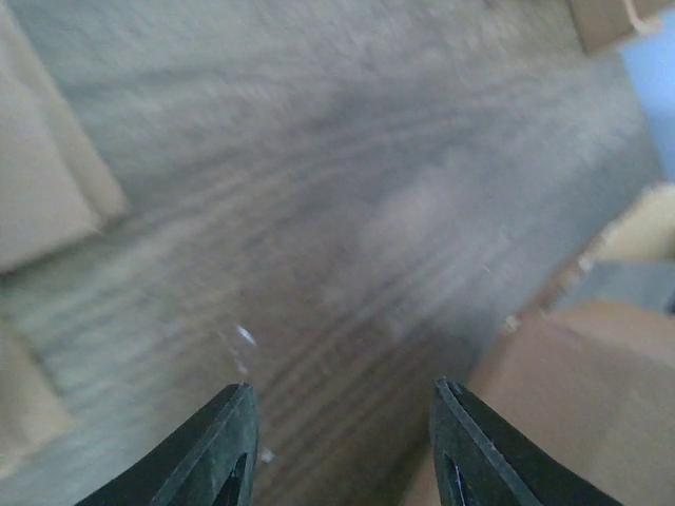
Pixel (189, 17) is at a depth of 22.9 centimetres.
The image puts pixel (263, 404) at a depth of 21.9 centimetres.
Of pixel (617, 117) and pixel (255, 374), the one nearer the lens is pixel (255, 374).
Between pixel (36, 462) and pixel (287, 368), the one that comes first in depth is pixel (36, 462).
